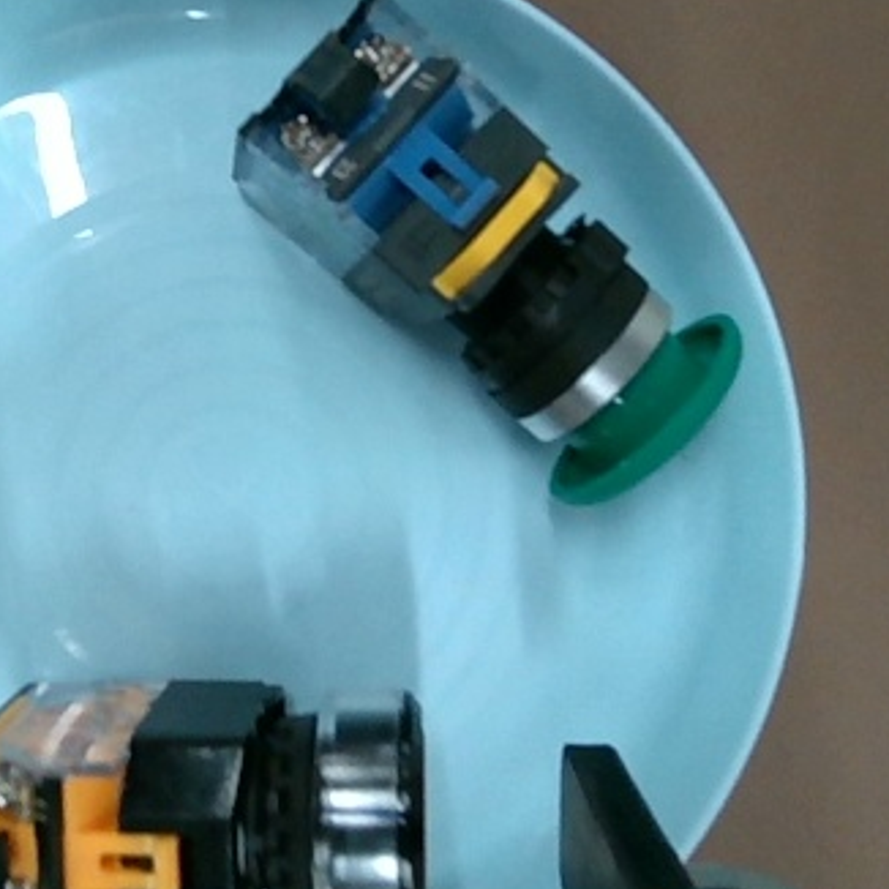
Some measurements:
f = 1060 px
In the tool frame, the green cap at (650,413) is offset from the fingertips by 5.9 cm right, 5.7 cm up and 0.2 cm back.
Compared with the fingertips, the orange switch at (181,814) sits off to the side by 0.9 cm left.
